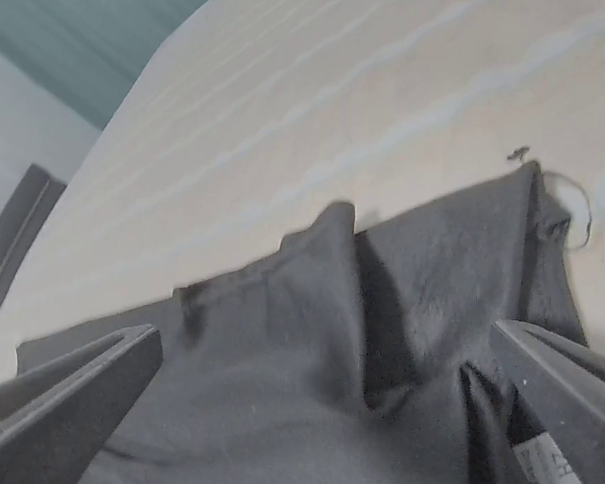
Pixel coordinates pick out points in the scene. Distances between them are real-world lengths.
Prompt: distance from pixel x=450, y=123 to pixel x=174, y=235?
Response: Measured point to point, pixel x=450, y=123 and pixel x=174, y=235 are 0.239m apart.

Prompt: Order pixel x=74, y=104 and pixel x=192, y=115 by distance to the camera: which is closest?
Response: Of pixel x=74, y=104 and pixel x=192, y=115, the lower depth value goes to pixel x=192, y=115.

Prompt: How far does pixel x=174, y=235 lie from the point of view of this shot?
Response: The camera depth at pixel x=174, y=235 is 0.307m.

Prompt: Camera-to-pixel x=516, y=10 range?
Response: In this image, the depth of pixel x=516, y=10 is roughly 0.156m.

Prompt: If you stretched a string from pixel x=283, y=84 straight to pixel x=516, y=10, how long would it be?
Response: Pixel x=283, y=84 and pixel x=516, y=10 sit about 0.202m from each other.

